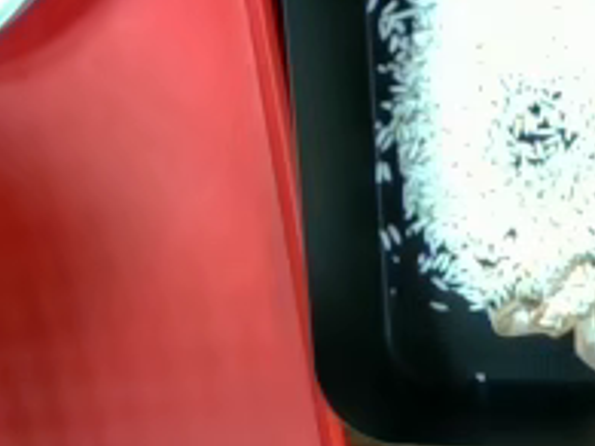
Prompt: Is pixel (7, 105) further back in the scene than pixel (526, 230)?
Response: Yes.

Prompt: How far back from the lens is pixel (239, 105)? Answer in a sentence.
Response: Along the camera's viewing axis, pixel (239, 105) is 336 mm out.

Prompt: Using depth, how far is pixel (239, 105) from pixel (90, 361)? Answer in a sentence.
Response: Going straight from pixel (239, 105) to pixel (90, 361) covers 114 mm.

